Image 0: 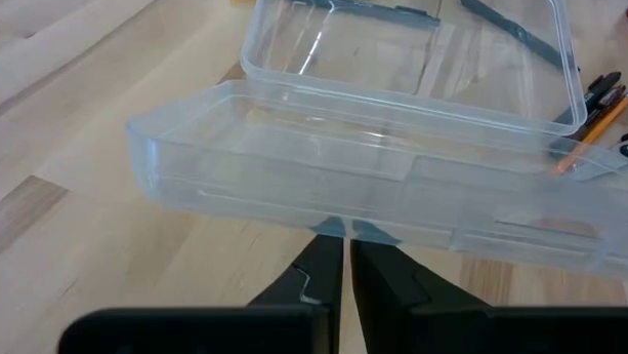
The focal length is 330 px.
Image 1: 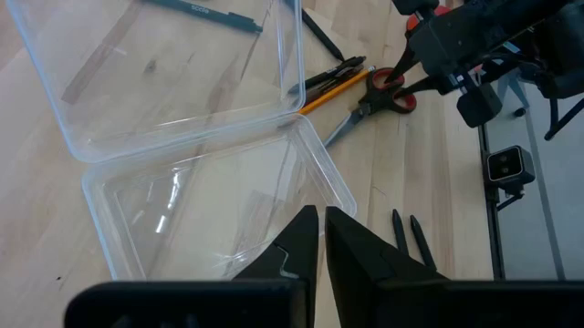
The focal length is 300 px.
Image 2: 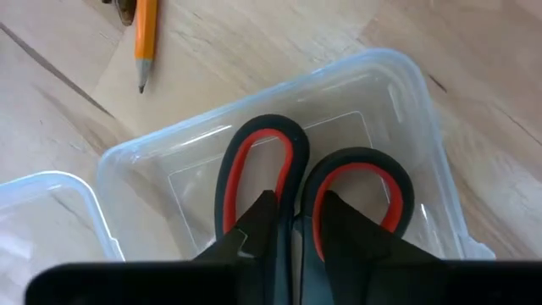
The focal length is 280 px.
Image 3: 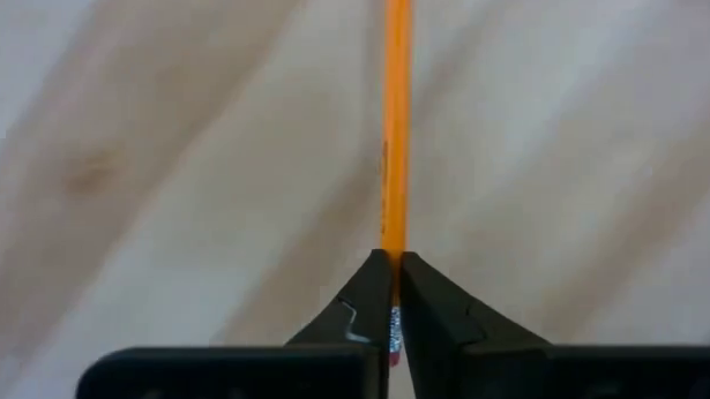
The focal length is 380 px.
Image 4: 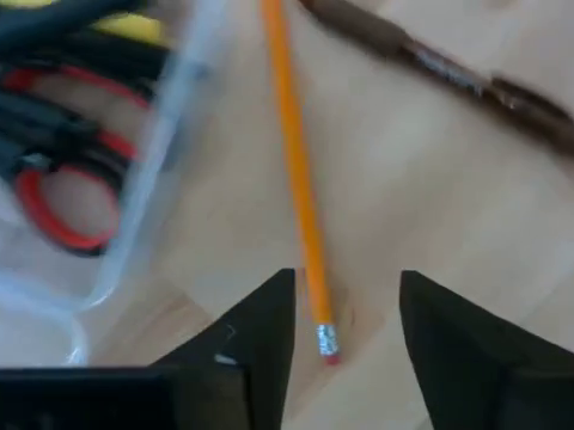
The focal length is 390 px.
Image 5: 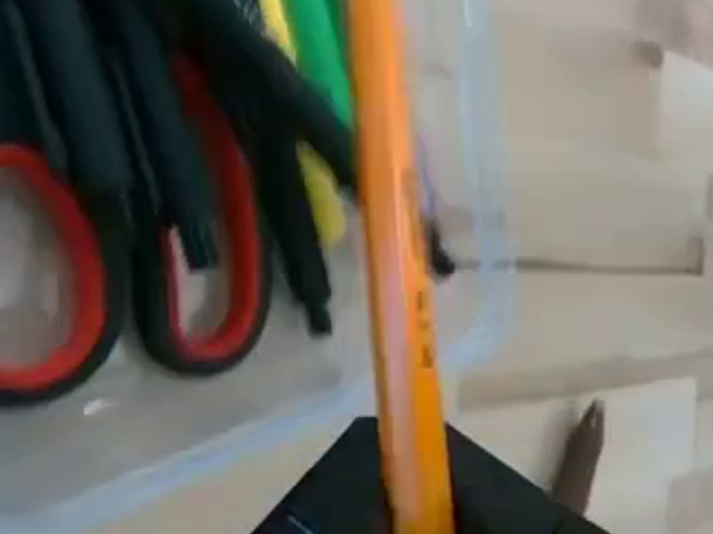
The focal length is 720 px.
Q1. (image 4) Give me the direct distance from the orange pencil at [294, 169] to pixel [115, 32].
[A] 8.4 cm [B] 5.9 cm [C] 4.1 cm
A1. [A]

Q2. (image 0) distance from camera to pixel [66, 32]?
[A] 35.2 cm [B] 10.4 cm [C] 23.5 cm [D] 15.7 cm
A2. [C]

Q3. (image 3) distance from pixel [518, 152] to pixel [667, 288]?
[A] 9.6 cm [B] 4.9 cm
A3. [A]

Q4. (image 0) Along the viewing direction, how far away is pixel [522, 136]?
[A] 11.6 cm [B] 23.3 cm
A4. [B]

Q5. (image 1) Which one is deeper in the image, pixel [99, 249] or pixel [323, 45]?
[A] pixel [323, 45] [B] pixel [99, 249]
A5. [A]

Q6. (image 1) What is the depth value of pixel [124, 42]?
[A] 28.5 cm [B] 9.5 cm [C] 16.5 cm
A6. [A]

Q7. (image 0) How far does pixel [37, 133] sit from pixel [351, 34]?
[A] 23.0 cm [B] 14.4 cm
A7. [A]

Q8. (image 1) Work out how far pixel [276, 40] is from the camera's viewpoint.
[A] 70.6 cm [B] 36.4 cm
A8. [B]

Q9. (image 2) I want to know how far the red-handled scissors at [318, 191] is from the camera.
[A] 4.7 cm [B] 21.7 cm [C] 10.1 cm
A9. [C]

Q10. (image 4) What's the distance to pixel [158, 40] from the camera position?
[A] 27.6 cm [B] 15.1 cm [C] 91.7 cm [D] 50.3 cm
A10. [B]

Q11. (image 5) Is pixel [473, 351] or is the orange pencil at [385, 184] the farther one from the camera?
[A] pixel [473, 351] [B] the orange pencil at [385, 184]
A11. [A]

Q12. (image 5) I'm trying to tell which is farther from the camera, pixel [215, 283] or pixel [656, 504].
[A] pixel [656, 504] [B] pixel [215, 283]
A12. [A]

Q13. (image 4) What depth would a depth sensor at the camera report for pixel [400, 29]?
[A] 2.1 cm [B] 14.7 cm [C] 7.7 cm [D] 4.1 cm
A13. [B]

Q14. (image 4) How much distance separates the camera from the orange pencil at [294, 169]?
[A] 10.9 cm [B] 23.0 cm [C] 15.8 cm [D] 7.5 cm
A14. [C]

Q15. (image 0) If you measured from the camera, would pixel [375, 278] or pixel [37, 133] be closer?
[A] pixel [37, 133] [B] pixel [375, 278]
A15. [B]

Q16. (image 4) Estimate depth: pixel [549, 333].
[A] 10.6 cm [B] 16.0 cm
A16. [B]

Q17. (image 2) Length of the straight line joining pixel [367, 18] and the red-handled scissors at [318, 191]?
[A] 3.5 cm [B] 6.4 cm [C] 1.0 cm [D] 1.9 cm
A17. [B]

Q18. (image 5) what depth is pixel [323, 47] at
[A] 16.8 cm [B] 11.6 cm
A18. [A]

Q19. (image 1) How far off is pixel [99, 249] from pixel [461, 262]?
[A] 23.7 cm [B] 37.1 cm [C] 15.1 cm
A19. [B]

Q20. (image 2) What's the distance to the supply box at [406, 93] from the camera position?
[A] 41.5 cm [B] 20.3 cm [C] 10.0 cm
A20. [C]

